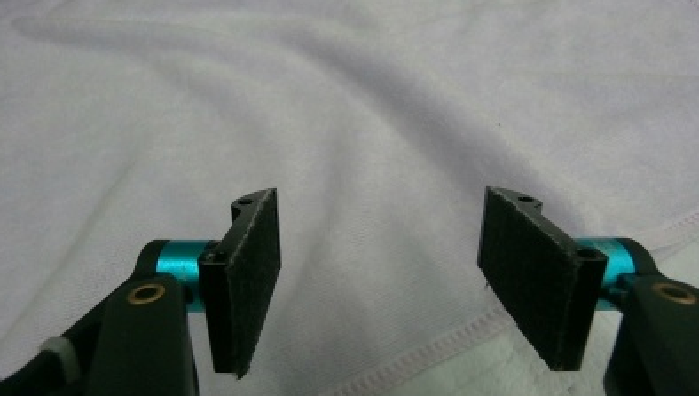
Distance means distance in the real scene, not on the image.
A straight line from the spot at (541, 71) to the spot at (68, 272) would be 9 in long.
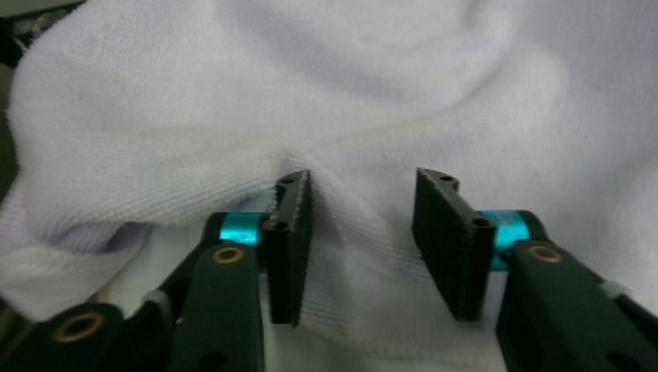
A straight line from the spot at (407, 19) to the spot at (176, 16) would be 5 in long.
